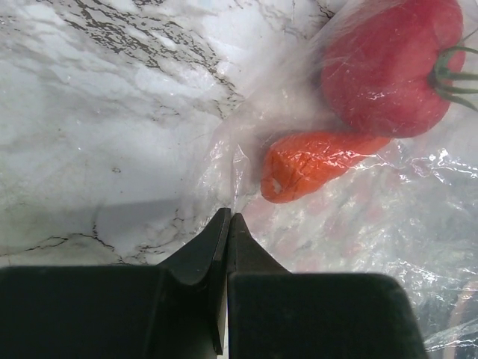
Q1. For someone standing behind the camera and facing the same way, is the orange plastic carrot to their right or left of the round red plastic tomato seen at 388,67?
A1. left

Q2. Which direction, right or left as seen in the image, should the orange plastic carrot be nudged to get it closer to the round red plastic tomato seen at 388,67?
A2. right

